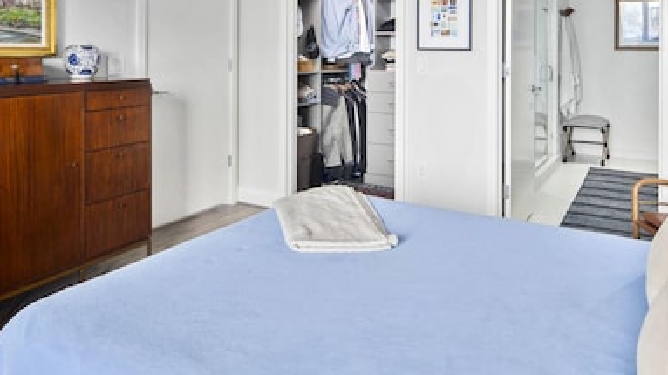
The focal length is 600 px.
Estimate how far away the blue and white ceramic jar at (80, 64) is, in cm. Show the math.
Endpoints: (64, 61), (100, 61)
Physical span ≈ 19.7 cm
Span in pixels = 100 - 64 = 36 px
Depth = focal length × physical span / span in pixels = 600 × 19.7 / 36 = 328.3 cm
